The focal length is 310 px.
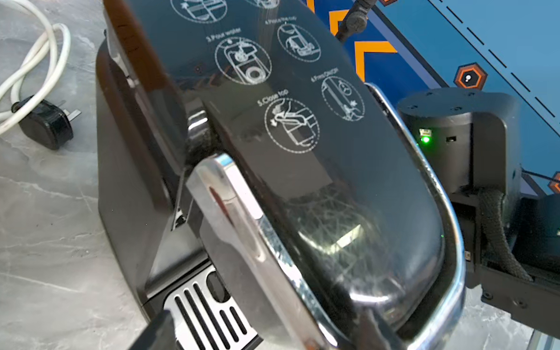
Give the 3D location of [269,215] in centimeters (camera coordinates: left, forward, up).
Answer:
(0.4, 10.9, -1.2)

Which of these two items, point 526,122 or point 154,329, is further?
point 526,122

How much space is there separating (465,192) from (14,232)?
0.340 meters

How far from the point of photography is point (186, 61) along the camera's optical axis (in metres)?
0.120

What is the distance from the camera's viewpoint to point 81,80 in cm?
34.7

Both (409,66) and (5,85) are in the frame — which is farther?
(409,66)

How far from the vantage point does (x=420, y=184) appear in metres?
0.132

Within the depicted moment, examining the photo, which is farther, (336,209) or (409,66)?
(409,66)

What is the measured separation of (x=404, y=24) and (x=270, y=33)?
19.77 inches

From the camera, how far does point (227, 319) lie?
0.963 ft

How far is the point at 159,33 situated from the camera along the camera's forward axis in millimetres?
123

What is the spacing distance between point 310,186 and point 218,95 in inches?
1.85

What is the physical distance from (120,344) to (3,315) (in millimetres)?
89

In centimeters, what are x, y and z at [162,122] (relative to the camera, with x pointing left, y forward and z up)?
(4.6, 12.0, 1.9)

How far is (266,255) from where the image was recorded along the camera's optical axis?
4.17 inches

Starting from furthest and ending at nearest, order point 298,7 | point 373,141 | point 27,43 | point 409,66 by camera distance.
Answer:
1. point 409,66
2. point 27,43
3. point 298,7
4. point 373,141

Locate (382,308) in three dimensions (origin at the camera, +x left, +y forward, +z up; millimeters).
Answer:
(-33, 109, -41)

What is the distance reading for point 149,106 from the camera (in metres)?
0.124

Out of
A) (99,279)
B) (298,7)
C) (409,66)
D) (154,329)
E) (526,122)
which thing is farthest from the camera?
(409,66)

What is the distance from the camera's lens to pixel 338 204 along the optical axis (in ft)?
0.377

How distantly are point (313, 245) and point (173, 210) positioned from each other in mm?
81

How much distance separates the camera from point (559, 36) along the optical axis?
416mm

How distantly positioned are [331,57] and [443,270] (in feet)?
0.314
